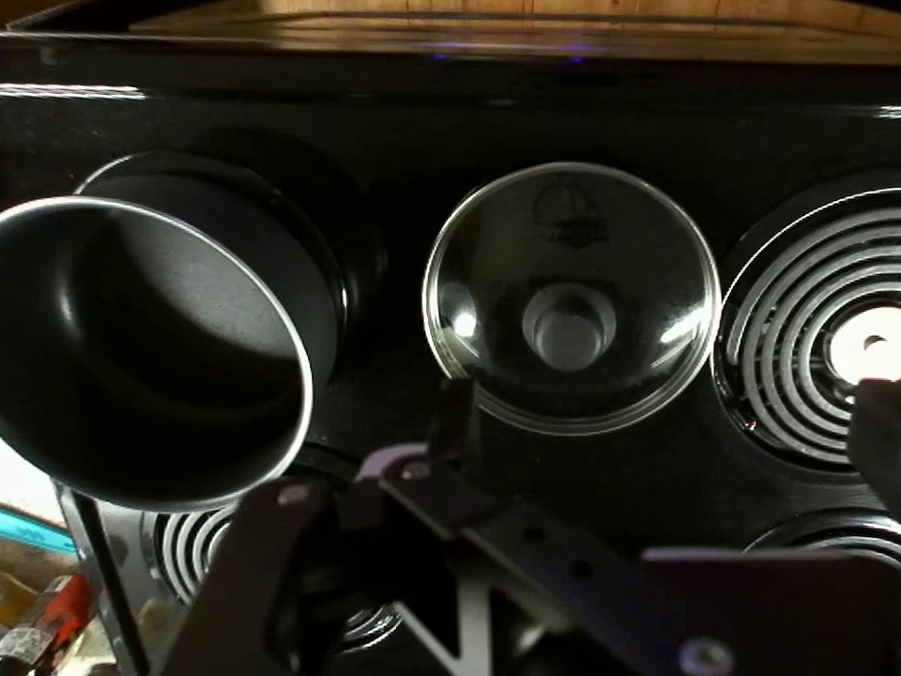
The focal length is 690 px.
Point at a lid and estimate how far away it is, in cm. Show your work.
Pixel: (573, 254)
Edges: (422, 299), (721, 299)
Size in pixels = 721 - 422 = 299 px
Physical size ≈ 19.5 cm
Distance = focal length · physical size / size in pixels = 690 · 19.5 / 299 = 45.0 cm
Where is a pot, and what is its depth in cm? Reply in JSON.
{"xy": [131, 366], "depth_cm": 46.1}
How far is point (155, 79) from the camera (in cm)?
39.6
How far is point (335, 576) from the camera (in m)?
0.112
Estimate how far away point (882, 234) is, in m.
0.422
